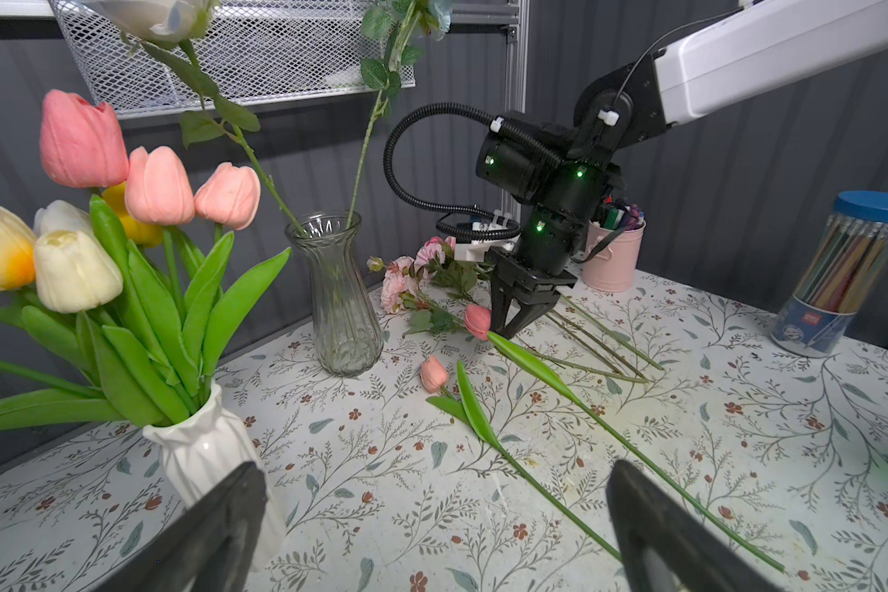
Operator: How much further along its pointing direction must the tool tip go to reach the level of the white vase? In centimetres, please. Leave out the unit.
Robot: 11.6
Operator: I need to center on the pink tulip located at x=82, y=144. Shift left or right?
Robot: left
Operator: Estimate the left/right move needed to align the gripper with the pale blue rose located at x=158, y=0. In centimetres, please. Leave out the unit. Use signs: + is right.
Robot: -14.8
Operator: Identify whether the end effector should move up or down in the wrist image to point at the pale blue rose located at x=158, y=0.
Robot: up
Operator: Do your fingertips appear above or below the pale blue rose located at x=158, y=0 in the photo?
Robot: below
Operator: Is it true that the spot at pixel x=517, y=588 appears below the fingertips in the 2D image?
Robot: yes
